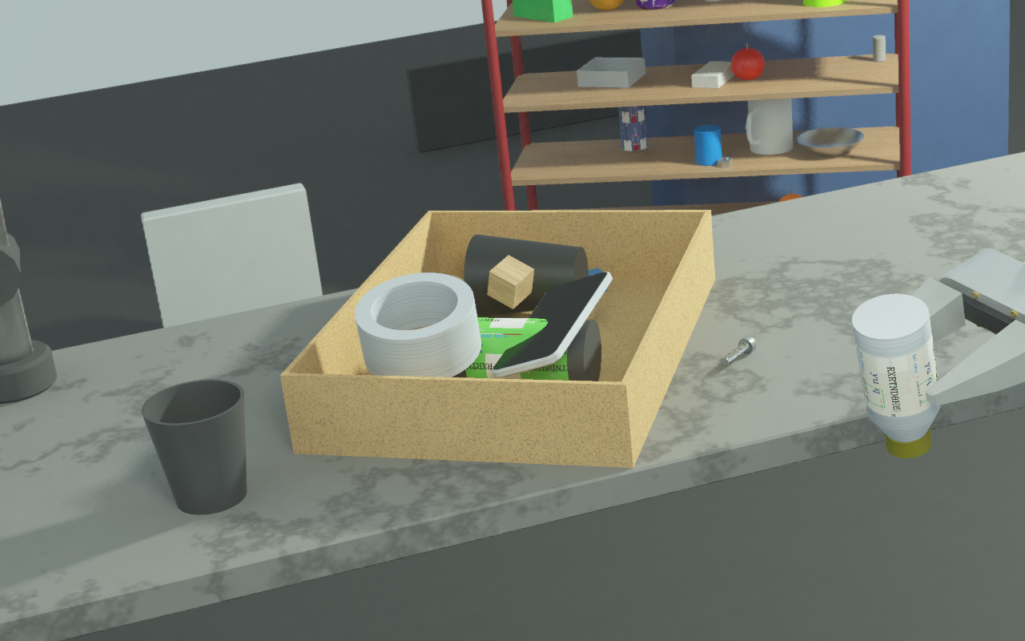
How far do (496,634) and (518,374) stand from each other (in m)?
1.07

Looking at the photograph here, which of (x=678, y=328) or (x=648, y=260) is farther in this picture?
(x=648, y=260)

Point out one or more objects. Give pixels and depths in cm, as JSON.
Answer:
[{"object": "phone", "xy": [560, 325], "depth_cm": 147.2}, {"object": "block", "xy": [510, 281], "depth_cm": 158.6}]

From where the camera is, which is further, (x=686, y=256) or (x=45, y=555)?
(x=686, y=256)

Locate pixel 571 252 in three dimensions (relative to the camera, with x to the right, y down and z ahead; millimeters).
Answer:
(57, -65, 1632)

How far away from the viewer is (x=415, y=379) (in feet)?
4.58

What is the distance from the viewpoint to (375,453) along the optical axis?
143.7cm

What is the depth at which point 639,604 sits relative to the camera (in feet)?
8.22

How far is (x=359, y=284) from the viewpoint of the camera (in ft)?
12.55

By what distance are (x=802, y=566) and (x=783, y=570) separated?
0.03 metres

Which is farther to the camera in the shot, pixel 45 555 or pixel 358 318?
pixel 358 318

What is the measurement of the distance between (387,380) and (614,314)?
1.087 feet

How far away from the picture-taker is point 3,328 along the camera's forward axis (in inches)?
63.26

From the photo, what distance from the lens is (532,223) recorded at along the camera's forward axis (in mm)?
1748

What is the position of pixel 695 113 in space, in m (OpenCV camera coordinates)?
(0.384, -0.434, 3.547)

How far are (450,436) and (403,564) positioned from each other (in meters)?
1.31

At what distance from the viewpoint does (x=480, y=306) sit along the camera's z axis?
165.3 centimetres

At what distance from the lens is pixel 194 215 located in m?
3.34
